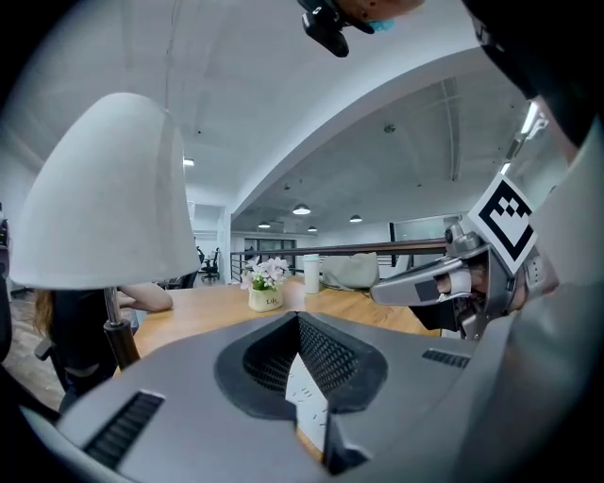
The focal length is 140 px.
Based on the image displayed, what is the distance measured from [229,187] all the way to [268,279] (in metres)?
4.404

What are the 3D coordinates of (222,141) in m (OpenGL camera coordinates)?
(-1.864, 2.432, -2.760)

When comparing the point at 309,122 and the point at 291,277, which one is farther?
the point at 309,122

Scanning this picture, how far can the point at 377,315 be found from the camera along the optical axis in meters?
0.386

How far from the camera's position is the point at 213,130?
238.6 centimetres

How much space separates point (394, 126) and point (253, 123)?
2.682 metres

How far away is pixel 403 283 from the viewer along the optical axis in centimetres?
11.9

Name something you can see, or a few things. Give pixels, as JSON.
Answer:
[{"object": "strip", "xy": [304, 391]}]

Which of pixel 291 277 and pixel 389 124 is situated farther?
pixel 389 124

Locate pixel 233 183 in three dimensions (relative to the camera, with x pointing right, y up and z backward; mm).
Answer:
(-2029, 1821, -3961)

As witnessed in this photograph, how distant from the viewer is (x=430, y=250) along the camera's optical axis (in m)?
0.555

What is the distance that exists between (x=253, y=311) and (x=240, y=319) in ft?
0.229

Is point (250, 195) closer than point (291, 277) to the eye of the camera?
No

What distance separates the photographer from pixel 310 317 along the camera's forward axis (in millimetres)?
95

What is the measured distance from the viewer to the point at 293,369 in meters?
0.177

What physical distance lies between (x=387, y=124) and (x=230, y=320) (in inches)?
125.38

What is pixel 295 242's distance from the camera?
595.4 centimetres

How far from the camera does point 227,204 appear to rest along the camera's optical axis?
12.928 feet
